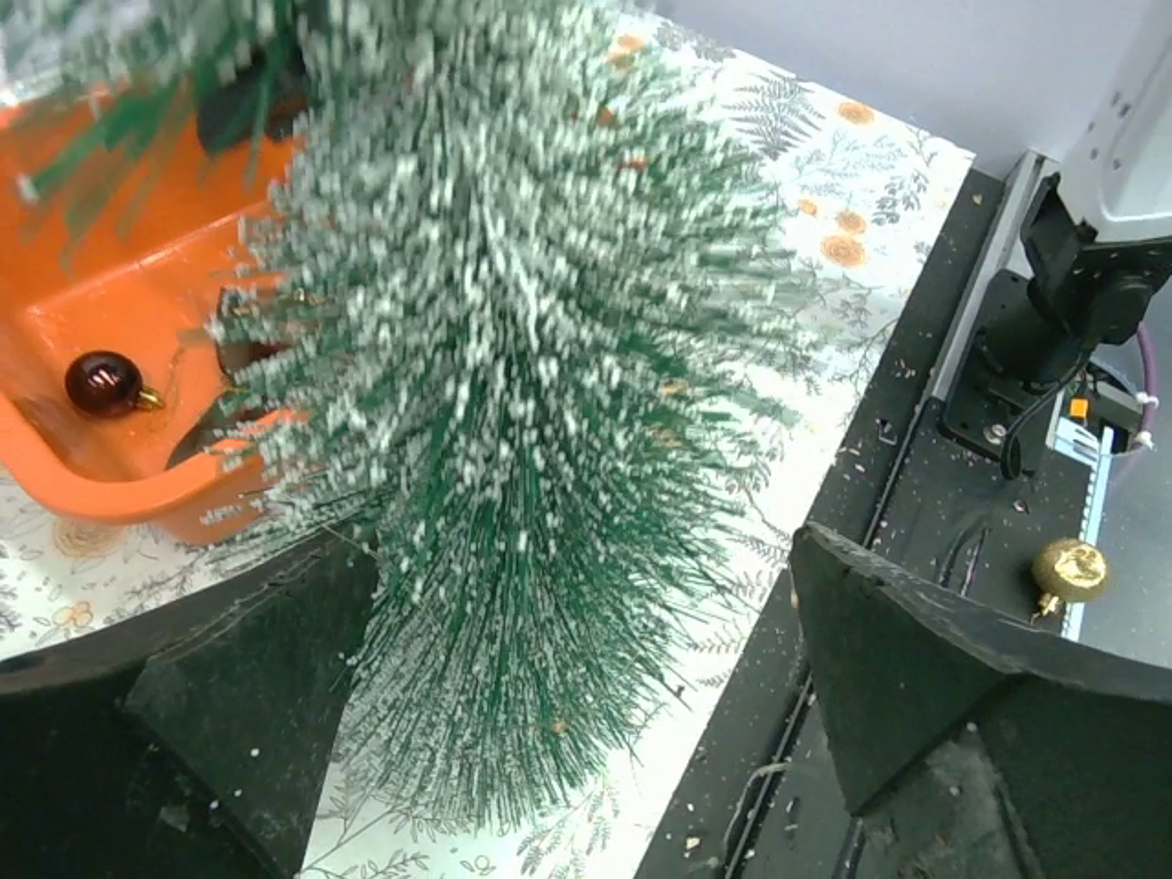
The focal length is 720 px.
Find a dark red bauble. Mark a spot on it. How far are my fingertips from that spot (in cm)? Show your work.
Where the fingertips would meet: at (579, 539), depth ≈ 14.9 cm
Dark red bauble: at (103, 383), depth ≈ 39.2 cm
Forward = object depth - fingertip depth = 39.2 - 14.9 = 24.3 cm
Right of the fingertips ≈ -26.7 cm
Down from the fingertips ≈ -5.4 cm
Straight-line distance = √(forward² + right² + down²) = √(24.3² + (-26.7)² + (-5.4)²) = 36.5 cm
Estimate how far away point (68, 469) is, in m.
0.286
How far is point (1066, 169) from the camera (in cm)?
42.1
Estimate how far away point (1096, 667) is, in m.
0.076
